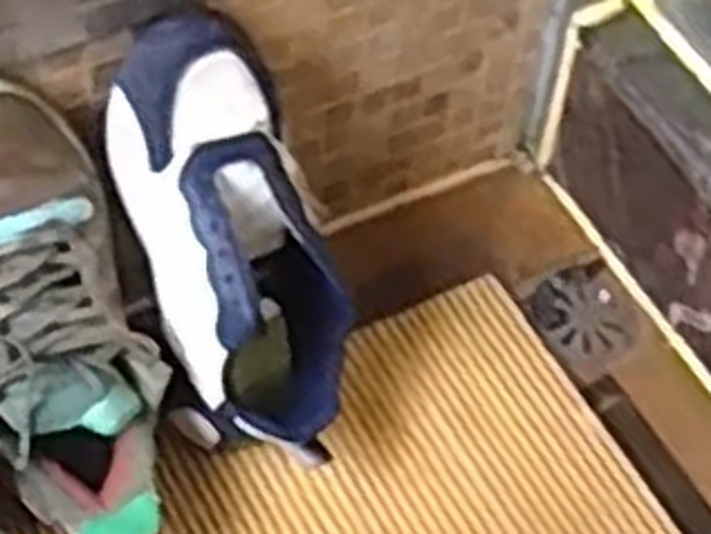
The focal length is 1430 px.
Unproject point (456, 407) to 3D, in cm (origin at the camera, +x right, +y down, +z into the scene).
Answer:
(6.9, 9.7, 98.3)

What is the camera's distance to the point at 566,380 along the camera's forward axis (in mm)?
998

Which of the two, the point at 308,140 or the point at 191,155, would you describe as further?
the point at 308,140

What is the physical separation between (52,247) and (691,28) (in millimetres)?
485

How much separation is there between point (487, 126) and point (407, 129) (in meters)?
0.077

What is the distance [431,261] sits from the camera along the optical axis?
1.103 m

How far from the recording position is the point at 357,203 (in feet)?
3.519

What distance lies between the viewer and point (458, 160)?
111.1cm

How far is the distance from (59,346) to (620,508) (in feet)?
1.284

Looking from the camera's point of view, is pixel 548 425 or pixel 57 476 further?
pixel 548 425

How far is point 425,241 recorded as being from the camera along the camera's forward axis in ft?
3.660

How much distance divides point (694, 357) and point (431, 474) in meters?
0.226

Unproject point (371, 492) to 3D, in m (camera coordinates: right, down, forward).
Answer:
(0.010, 0.148, 0.938)

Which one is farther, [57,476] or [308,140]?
[308,140]

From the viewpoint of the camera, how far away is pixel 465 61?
1.036 metres

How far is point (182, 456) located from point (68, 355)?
0.147 meters

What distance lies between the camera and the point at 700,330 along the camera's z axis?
1025 mm

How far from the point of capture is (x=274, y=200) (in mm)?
878

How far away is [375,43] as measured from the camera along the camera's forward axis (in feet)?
3.173

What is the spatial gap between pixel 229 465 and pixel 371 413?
0.104m

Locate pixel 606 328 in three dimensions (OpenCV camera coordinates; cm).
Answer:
(18.5, 4.6, 105.3)
